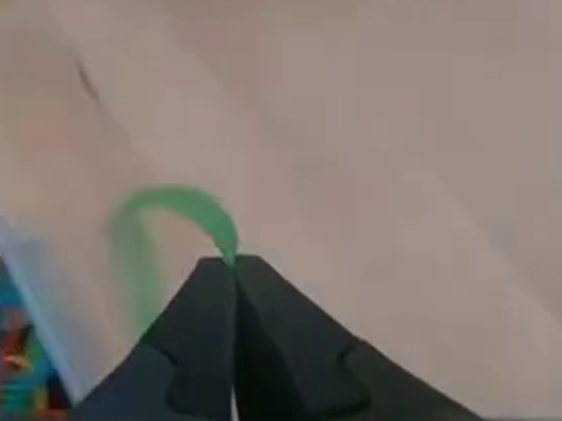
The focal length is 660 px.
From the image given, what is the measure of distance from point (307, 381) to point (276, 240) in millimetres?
209

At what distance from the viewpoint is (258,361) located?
0.083 metres

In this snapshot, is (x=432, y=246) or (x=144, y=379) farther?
(x=432, y=246)

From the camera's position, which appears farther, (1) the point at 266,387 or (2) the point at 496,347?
(2) the point at 496,347

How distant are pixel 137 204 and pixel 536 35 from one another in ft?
0.591

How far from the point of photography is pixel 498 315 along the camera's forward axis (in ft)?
0.874

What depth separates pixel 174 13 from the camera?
302 mm

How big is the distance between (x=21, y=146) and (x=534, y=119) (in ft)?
0.732

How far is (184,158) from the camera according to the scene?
0.945 ft

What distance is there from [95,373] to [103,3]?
175 millimetres

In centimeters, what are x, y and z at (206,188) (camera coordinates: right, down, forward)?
(-3.3, -1.0, 28.5)

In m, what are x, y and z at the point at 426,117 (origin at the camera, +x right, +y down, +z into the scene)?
(0.058, -0.038, 0.283)

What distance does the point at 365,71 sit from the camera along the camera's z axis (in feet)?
0.949

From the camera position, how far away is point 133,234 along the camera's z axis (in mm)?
283

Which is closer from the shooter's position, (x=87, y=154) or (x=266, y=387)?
(x=266, y=387)

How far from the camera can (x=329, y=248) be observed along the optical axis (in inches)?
10.86

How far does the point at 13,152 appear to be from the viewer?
0.296 metres
